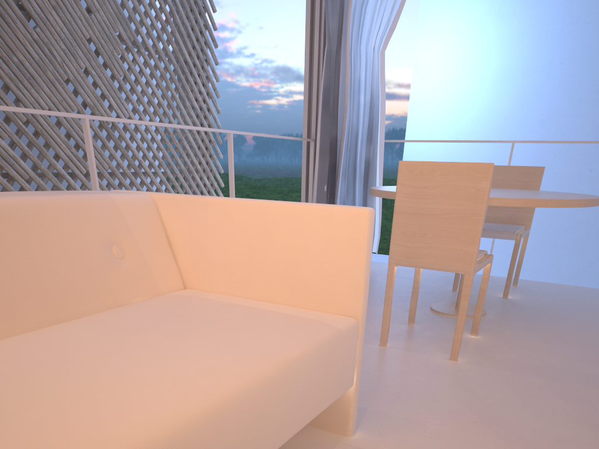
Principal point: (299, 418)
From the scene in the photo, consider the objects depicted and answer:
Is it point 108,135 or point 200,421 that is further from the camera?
point 108,135

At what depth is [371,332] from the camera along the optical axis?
129 centimetres

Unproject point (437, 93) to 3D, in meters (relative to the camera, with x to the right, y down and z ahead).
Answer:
(2.02, -4.73, 7.01)

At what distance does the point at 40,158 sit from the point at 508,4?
21.9ft

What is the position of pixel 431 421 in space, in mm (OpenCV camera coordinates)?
(234, 7, 851)

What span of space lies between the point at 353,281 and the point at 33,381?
1.41 ft

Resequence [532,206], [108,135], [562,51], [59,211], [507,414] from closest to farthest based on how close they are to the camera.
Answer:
[59,211]
[507,414]
[532,206]
[108,135]
[562,51]

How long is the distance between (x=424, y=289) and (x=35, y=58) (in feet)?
8.12

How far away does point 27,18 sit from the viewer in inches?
99.3

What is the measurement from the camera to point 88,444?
14.3 inches

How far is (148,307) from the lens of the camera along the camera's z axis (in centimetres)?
69

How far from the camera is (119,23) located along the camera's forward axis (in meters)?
2.98

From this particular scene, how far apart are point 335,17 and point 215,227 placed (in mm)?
1528

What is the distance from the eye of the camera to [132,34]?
309 cm

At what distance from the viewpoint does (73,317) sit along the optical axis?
66 cm

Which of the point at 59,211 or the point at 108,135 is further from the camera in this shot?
the point at 108,135

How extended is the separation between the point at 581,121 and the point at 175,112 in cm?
563

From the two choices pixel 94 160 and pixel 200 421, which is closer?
pixel 200 421

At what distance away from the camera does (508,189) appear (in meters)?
1.56

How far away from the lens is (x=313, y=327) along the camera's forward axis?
64 cm

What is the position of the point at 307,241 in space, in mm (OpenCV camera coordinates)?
(11, -253, 690)

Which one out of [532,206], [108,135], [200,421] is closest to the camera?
[200,421]

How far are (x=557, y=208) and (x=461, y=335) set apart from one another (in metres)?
7.19
